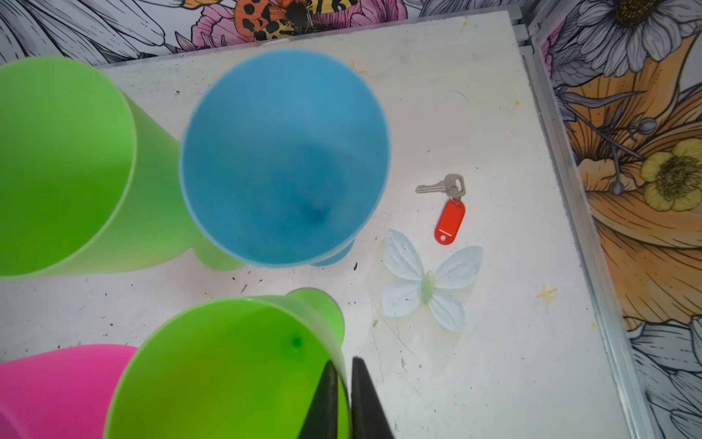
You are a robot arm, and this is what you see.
**Question:** How far are the gripper fingertips from the red tag at (454, 211)?
**Answer:** 8.5 in.

**Question:** Tell me how far into the scene the pale butterfly at (422, 287) sits, measured from the camera.
**Answer:** 9.9 in.

**Question:** For alignment with the pale butterfly at (422, 287), would you move the gripper left or right?
**Answer:** Right.

